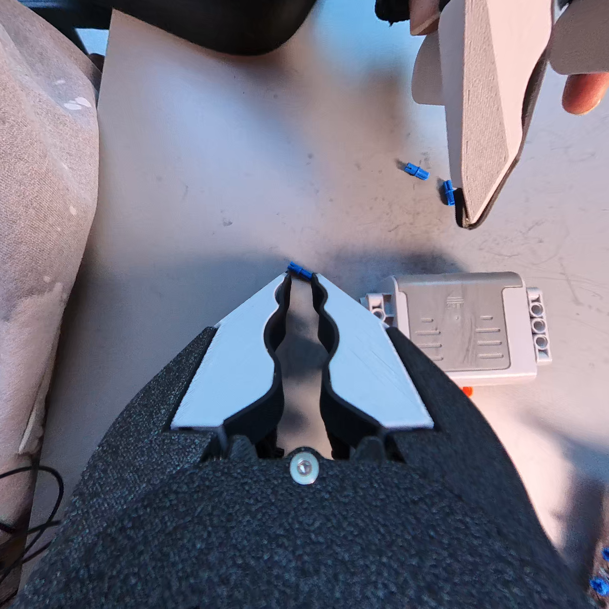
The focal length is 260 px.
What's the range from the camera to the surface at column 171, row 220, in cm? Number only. 15.8
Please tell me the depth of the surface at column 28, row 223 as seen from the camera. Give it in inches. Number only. 4.6
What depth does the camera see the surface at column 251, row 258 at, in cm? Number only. 15.6
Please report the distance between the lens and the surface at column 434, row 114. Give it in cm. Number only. 16.9
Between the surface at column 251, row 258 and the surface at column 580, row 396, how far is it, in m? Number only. 0.212
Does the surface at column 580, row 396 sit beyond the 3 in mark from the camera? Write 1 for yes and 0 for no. 1
